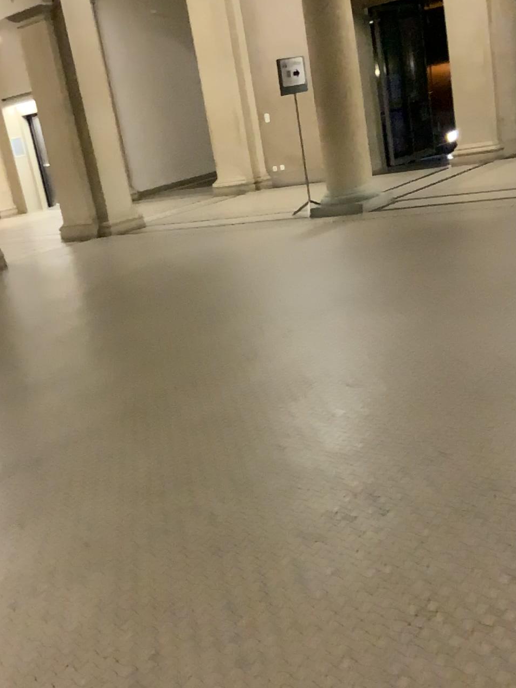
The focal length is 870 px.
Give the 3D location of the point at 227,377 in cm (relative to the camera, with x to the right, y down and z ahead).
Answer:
(-16, 18, 462)

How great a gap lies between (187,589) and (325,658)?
0.58 meters

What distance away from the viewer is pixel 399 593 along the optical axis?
241 cm

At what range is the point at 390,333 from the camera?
494 centimetres

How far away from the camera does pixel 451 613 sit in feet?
7.46

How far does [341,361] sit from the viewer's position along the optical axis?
4584 mm

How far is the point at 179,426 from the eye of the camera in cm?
402

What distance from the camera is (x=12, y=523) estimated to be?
10.7 ft

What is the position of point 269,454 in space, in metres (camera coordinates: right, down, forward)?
(0.04, 0.45, 3.52)

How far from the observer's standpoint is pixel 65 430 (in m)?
4.24

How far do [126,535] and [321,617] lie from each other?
92 cm

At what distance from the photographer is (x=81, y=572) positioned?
9.20 feet

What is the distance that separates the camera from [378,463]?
3.28 meters

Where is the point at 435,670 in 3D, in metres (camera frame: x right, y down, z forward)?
(0.42, 0.78, 2.06)
